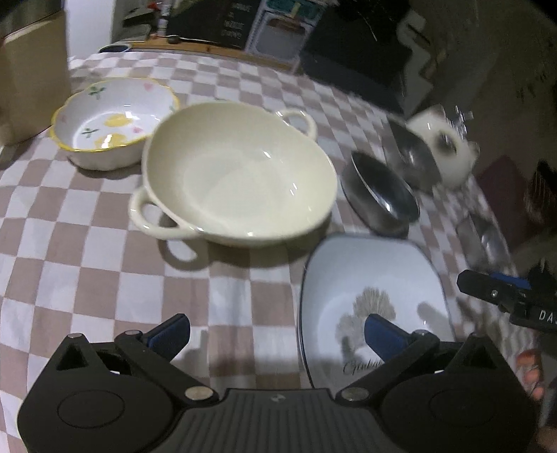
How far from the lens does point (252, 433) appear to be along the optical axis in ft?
0.139

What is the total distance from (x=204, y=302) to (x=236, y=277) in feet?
0.119

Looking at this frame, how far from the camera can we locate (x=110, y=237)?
199 mm

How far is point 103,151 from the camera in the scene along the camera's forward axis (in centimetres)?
19.4

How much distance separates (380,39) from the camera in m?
1.466

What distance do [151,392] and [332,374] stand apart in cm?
18.7

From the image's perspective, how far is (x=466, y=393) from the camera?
46 mm

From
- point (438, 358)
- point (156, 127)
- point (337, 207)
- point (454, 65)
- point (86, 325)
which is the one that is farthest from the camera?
point (454, 65)

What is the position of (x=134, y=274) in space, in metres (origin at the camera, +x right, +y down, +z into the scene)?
(-0.118, 0.037, 0.192)

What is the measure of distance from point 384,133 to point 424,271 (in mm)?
292

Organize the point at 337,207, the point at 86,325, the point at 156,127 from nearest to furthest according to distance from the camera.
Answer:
the point at 86,325
the point at 156,127
the point at 337,207

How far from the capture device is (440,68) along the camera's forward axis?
5.723 feet

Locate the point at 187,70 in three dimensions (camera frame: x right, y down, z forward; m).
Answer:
(-0.152, -0.271, 0.379)

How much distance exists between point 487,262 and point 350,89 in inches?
61.08

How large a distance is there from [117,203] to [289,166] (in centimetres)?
18.5

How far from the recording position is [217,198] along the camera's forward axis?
25.7 centimetres

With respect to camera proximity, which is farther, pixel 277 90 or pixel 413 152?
pixel 413 152

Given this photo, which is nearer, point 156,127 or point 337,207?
point 156,127

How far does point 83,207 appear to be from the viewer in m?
0.203

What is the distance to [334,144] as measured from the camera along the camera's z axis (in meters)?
0.393

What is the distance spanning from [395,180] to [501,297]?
21.5 centimetres

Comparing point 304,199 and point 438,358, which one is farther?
point 304,199

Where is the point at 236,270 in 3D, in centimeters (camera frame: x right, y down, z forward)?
(-3.6, 3.8, 22.8)
